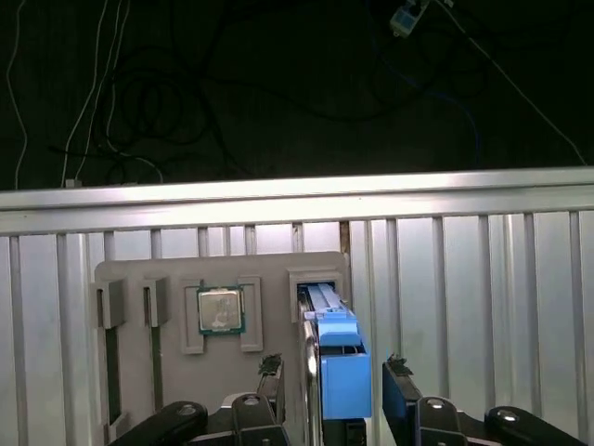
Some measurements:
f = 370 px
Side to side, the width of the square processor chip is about 3.6 centimeters.
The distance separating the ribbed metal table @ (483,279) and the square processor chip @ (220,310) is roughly 22.3 centimeters.
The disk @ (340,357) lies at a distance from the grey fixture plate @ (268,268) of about 15.8 centimeters.
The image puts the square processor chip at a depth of 29.0 centimeters.
